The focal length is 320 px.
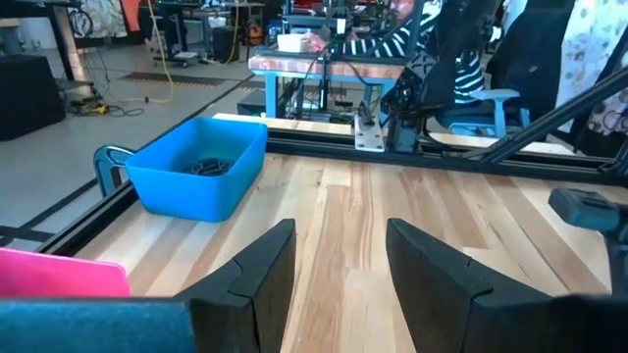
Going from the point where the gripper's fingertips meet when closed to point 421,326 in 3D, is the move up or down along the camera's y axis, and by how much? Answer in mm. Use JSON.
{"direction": "down", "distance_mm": 18}

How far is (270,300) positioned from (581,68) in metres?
3.852

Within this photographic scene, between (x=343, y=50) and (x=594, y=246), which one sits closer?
(x=594, y=246)

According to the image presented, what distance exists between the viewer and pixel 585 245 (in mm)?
378

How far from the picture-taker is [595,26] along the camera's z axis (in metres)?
2.771

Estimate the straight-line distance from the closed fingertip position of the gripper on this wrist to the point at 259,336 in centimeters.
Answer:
5.4

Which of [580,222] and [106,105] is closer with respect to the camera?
[580,222]

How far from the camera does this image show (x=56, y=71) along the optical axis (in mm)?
3650

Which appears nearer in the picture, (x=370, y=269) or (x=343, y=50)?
(x=370, y=269)

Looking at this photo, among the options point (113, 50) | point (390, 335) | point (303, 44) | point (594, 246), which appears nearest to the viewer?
point (390, 335)

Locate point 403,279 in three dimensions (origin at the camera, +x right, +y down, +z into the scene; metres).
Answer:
(0.025, 0.029, 0.090)

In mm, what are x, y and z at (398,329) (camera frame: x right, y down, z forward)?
(70, 127, 266)

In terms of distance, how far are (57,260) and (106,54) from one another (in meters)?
6.185

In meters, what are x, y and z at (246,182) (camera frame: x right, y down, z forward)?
(-0.094, 0.005, 0.433)

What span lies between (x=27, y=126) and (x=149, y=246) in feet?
10.843

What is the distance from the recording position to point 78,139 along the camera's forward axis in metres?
2.643

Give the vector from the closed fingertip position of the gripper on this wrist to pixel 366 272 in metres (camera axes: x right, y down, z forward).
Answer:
(0.041, 0.076, 0.215)

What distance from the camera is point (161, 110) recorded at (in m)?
3.382

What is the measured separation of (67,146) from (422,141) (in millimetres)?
2935

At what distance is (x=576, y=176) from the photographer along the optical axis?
20.44 inches

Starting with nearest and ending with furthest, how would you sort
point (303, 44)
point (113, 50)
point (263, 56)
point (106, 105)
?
point (263, 56) < point (303, 44) < point (106, 105) < point (113, 50)

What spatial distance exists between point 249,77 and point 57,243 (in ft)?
15.439

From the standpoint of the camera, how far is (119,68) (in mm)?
4794

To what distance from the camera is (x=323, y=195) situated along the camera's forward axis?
0.448 metres

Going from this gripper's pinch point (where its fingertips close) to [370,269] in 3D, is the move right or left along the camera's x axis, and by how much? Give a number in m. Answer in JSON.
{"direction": "right", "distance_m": 0.046}

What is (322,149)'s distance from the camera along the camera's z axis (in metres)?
0.556

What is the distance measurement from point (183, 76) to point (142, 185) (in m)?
4.901
